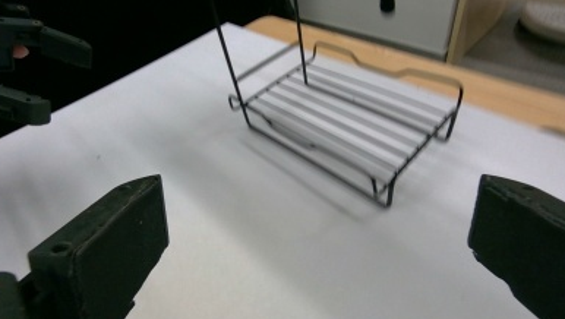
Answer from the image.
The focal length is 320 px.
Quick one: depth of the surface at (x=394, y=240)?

The depth is 0.258 metres.

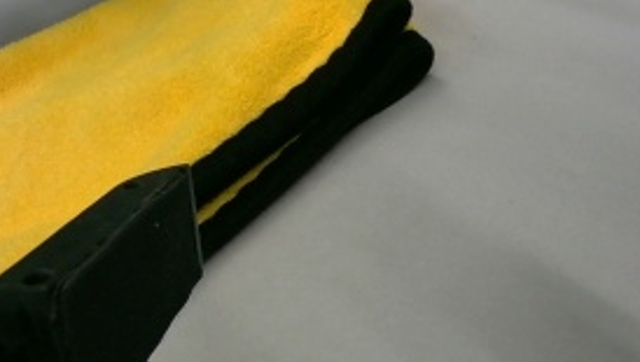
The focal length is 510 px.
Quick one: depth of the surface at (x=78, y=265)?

The depth is 0.066 metres.

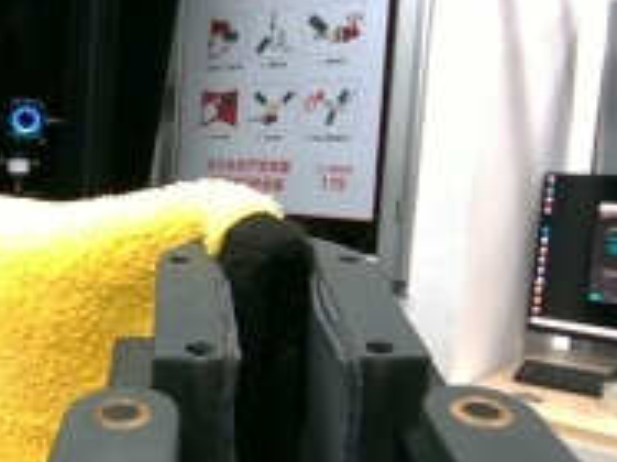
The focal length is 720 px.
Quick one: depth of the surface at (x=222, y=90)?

The depth is 1.580 metres.

